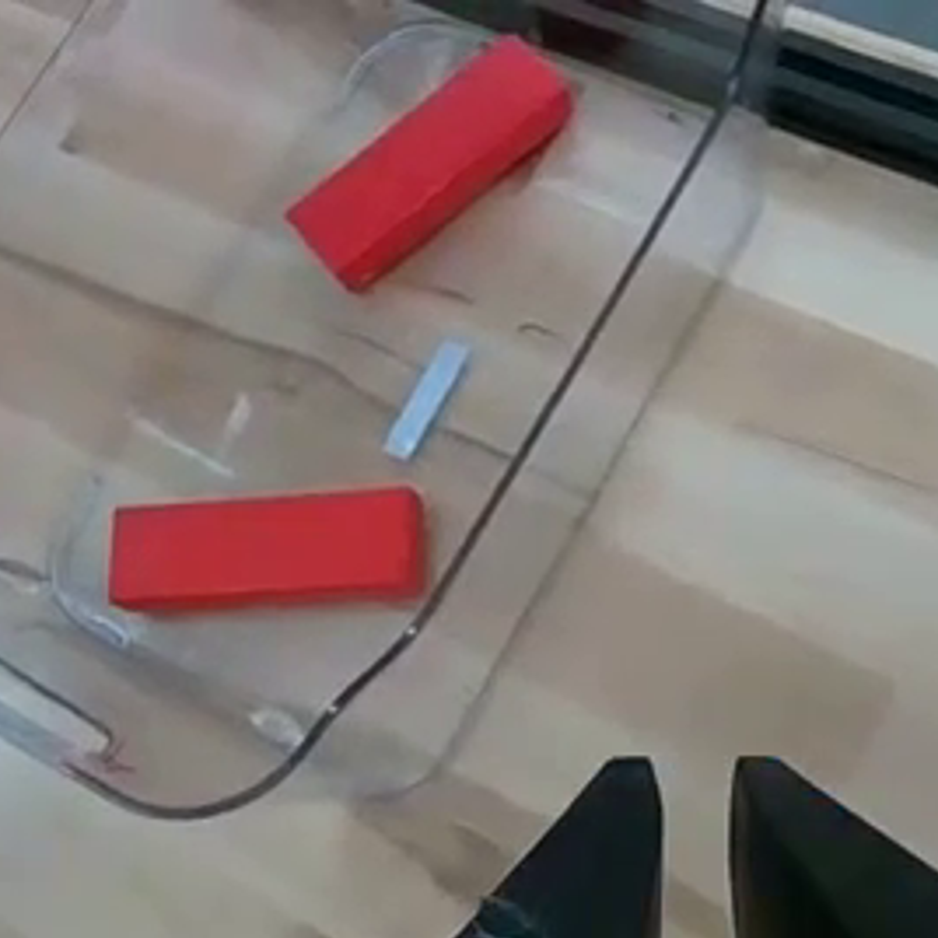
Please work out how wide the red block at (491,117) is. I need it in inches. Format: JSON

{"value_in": 1.3}

